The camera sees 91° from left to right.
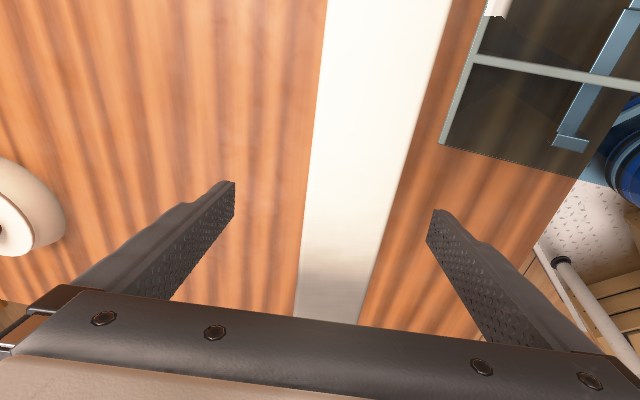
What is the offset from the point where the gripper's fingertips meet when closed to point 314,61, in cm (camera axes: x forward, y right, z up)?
(14.4, -1.4, 16.2)

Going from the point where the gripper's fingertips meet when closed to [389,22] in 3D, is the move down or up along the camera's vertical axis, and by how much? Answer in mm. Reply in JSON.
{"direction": "up", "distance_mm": 49}

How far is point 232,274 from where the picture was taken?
558 millimetres

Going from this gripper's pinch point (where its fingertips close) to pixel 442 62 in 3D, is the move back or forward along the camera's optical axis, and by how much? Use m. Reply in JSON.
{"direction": "forward", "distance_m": 0.127}

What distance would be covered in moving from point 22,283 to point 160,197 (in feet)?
1.486

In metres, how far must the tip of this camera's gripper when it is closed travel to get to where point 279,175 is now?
0.241

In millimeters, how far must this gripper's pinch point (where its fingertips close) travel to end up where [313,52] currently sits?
220

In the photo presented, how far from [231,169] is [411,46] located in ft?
1.295

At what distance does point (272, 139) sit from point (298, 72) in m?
0.091

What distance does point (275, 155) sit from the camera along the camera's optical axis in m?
0.421

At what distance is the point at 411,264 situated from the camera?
0.490 m

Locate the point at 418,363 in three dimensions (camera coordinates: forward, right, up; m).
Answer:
(0.068, 0.021, -0.035)

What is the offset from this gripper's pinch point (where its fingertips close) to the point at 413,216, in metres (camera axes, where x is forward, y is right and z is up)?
(0.234, 0.123, -0.015)

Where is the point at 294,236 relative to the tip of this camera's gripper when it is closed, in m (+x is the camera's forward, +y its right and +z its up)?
(0.284, -0.048, -0.049)

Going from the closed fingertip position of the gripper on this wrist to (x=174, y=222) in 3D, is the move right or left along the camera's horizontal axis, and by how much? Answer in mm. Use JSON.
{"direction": "left", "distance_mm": 71}

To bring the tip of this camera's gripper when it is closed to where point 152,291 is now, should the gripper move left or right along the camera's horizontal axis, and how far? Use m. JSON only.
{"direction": "left", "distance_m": 0.067}

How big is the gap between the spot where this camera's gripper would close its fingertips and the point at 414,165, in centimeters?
22.9

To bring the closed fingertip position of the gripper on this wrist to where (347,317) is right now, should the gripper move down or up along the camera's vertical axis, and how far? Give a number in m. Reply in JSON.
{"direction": "down", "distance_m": 0.041}

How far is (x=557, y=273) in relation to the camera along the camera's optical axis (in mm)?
1088

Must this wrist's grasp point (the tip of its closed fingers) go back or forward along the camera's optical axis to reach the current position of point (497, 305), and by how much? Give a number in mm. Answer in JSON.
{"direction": "back", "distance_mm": 85}
